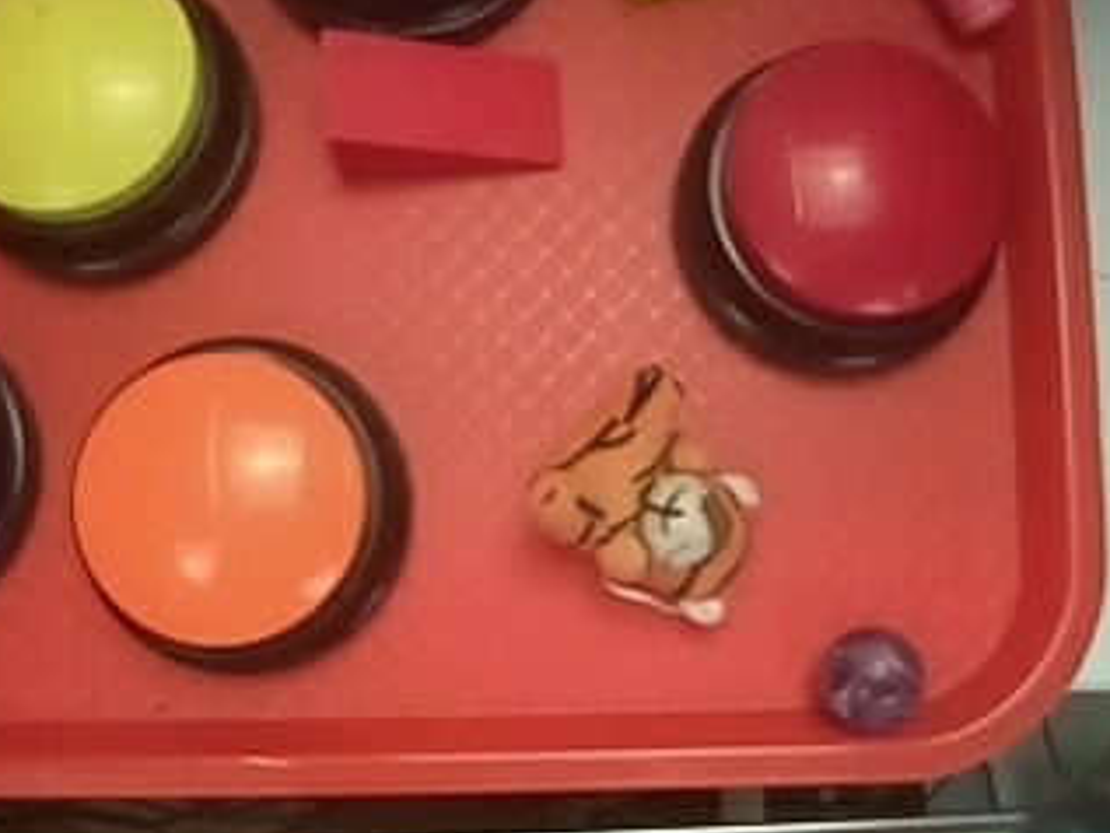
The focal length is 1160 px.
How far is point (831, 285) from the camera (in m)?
0.29
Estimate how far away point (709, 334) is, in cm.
31.6
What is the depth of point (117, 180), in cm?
28.3
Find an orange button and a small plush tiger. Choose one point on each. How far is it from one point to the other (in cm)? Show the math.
Orange button: at (222, 470), depth ≈ 28.1 cm
Small plush tiger: at (635, 495), depth ≈ 28.8 cm
Difference across the image ≈ 10.1 cm
Depth difference = 28.8 - 28.1 = 0.7 cm
Distance = √(difference across the image² + depth difference²) = √(10.1² + 0.7²) = 10.1 cm
